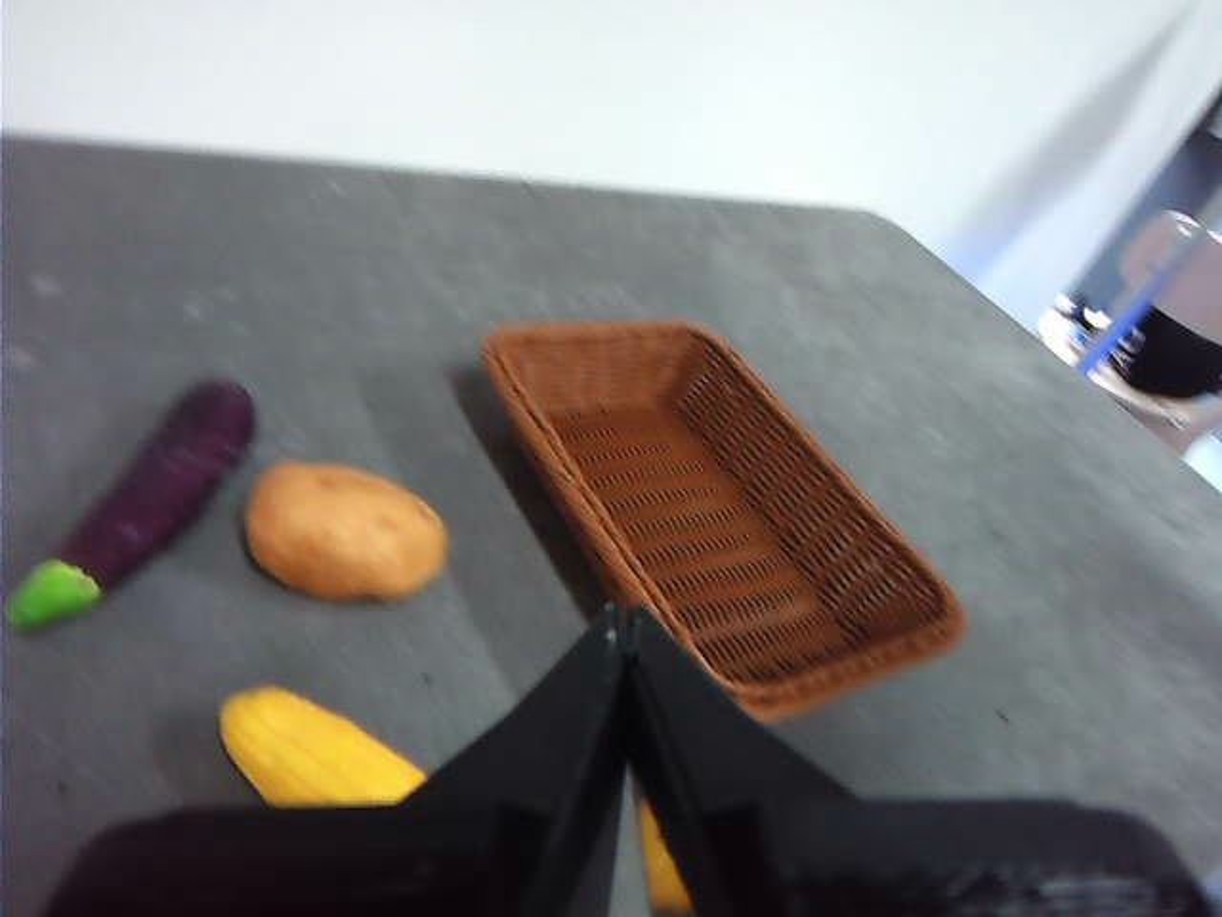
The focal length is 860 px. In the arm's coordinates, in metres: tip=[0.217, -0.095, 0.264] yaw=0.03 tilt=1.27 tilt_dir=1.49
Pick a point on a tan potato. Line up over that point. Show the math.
Tan potato: pixel (333, 530)
Going straight down, the gripper lands: below the image
Offset right in the image ≈ -0.070 m
Offset up in the image ≈ 0.202 m
Image right, in the arm's axes = (cos(yaw), sin(yaw)) = (cos(0.03), sin(0.03)) = (1.000, 0.030)
Image up, in the arm's axes = (-sin(yaw), cos(yaw)) = (-0.030, 1.000)
Move = offset right × image right + offset up × image up = -0.070 × (1.000, 0.030) + 0.202 × (-0.030, 1.000) = (-0.076, 0.200) m
New position = tip + move = (0.217, -0.095) + (-0.076, 0.200) = (0.141, 0.105) m
Length of the move = √((-0.076)² + 0.200²) = 0.214 m
Lined up before moving (within 0.02 m)? 0.214 ≥ 0.02, so no
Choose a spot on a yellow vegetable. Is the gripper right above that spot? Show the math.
Yellow vegetable: pixel (302, 755)
Going straight down, the gripper lands: below the image
Offset right in the image ≈ -0.054 m
Offset up in the image ≈ 0.101 m
Image right, in the arm's axes = (cos(yaw), sin(yaw)) = (cos(0.03), sin(0.03)) = (1.000, 0.030)
Image up, in the arm's axes = (-sin(yaw), cos(yaw)) = (-0.030, 1.000)
Move = offset right × image right + offset up × image up = -0.054 × (1.000, 0.030) + 0.101 × (-0.030, 1.000) = (-0.057, 0.099) m
New position = tip + move = (0.217, -0.095) + (-0.057, 0.099) = (0.160, 0.004) m
Length of the move = √((-0.057)² + 0.099²) = 0.114 m
Lined up (within 0.02 m)? 0.114 ≥ 0.02, so no
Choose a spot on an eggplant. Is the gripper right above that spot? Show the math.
Eggplant: pixel (205, 430)
Going straight down, the gripper lands: below the image
Offset right in the image ≈ -0.146 m
Offset up in the image ≈ 0.263 m
Image right, in the arm's axes = (cos(yaw), sin(yaw)) = (cos(0.03), sin(0.03)) = (1.000, 0.030)
Image up, in the arm's axes = (-sin(yaw), cos(yaw)) = (-0.030, 1.000)
Move = offset right × image right + offset up × image up = -0.146 × (1.000, 0.030) + 0.263 × (-0.030, 1.000) = (-0.154, 0.259) m
New position = tip + move = (0.217, -0.095) + (-0.154, 0.259) = (0.063, 0.164) m
Length of the move = √((-0.154)² + 0.259²) = 0.301 m
Lined up (within 0.02 m)? 0.301 ≥ 0.02, so no
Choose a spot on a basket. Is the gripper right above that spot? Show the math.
Basket: pixel (715, 516)
Going straight down, the gripper lands: below the image
Offset right in the image ≈ 0.145 m
Offset up in the image ≈ 0.326 m
Image right, in the arm's axes = (cos(yaw), sin(yaw)) = (cos(0.03), sin(0.03)) = (1.000, 0.030)
Image up, in the arm's axes = (-sin(yaw), cos(yaw)) = (-0.030, 1.000)
Move = offset right × image right + offset up × image up = 0.145 × (1.000, 0.030) + 0.326 × (-0.030, 1.000) = (0.135, 0.330) m
New position = tip + move = (0.217, -0.095) + (0.135, 0.330) = (0.352, 0.235) m
Length of the move = √(0.135² + 0.330²) = 0.357 m
Lined up (within 0.02 m)? 0.357 ≥ 0.02, so no
